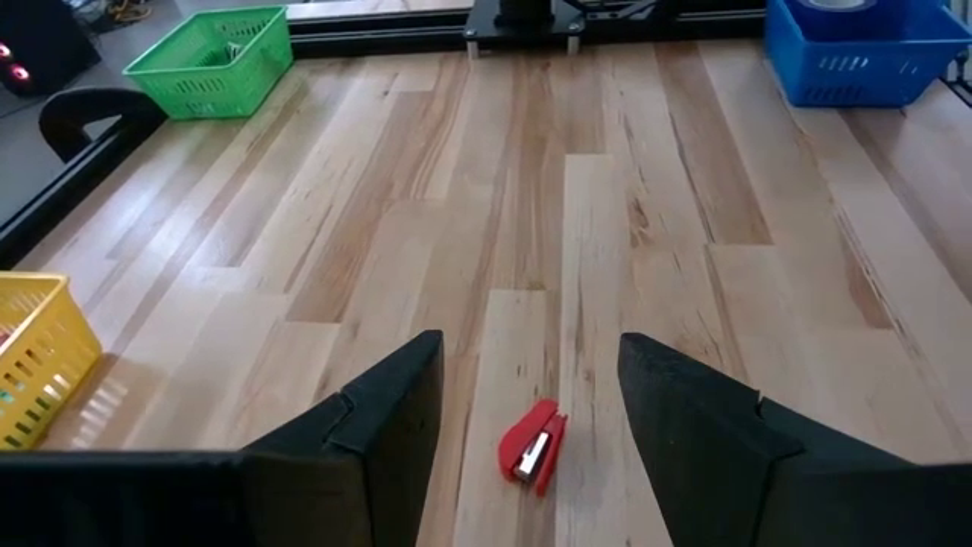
How far are the fingers' ends from the small red stapler at 530,445? Report lengths in cm. Roughly is fine. Leave out the unit.
13
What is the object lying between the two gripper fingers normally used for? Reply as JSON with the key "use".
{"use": "fastening sheets of paper together"}
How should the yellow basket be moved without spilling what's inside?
Keep it level and upright.
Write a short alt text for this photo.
A robot gripper's black fingers frame a small red stapler on a wooden tabletop, with plastic baskets around the edges.
